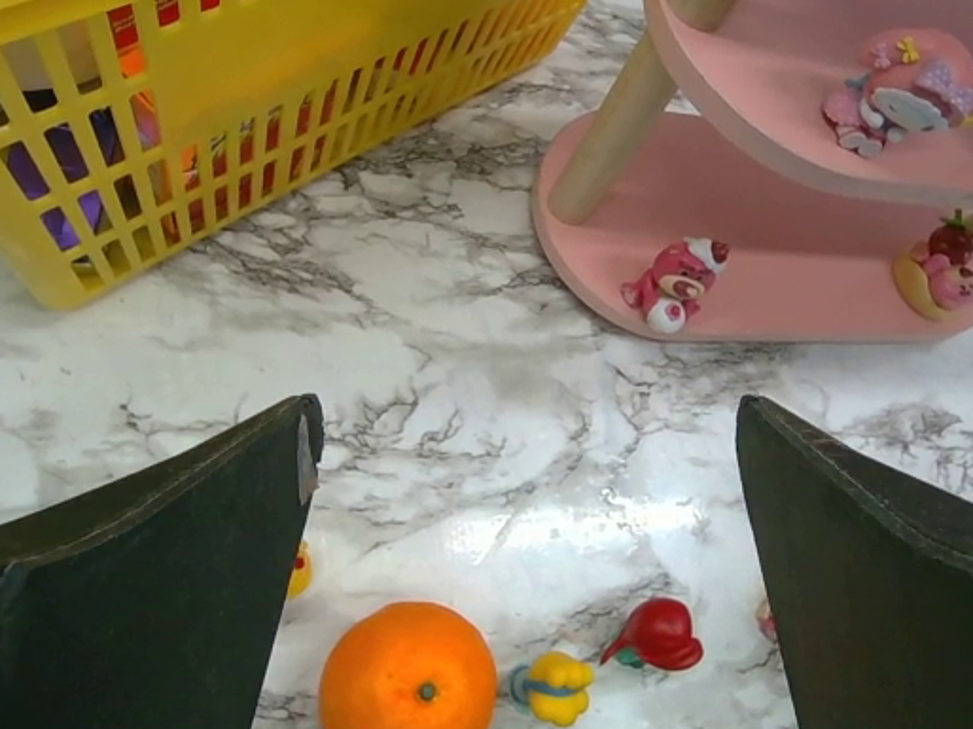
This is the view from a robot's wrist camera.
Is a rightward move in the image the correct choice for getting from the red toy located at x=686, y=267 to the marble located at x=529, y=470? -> No
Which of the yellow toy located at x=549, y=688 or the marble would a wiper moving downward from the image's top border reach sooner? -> The marble
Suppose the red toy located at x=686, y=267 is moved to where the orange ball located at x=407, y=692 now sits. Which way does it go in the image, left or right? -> Left
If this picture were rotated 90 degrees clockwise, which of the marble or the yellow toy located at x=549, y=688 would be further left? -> The yellow toy
